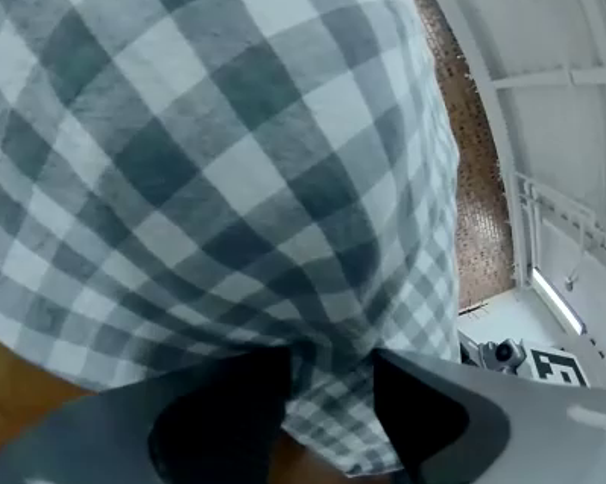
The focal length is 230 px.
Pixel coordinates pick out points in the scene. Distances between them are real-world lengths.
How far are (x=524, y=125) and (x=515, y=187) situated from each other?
1024mm

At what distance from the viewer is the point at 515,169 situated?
2.572 metres

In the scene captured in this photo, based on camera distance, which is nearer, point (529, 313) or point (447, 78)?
point (447, 78)

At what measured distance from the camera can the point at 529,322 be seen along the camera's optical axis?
2951 millimetres

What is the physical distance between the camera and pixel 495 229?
124.93 inches

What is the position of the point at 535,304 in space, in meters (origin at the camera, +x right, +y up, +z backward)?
(4.497, -1.239, -3.086)

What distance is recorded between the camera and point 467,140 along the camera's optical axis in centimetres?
257.2

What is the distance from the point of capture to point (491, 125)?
237.0 cm

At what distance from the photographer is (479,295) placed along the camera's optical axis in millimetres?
3926

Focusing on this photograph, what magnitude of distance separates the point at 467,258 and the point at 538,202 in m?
1.557

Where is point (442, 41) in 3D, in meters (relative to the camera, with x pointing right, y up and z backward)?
(1.655, 2.541, -1.993)

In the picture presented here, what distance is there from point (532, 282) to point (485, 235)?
1.794 m

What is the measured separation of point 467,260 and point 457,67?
3.145 metres

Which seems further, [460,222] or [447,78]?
[460,222]

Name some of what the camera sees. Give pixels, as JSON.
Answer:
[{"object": "pillowcase", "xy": [172, 119]}]

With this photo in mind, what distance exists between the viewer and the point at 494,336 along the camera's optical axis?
126.63 inches

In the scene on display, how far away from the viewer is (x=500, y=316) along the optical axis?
339.1cm
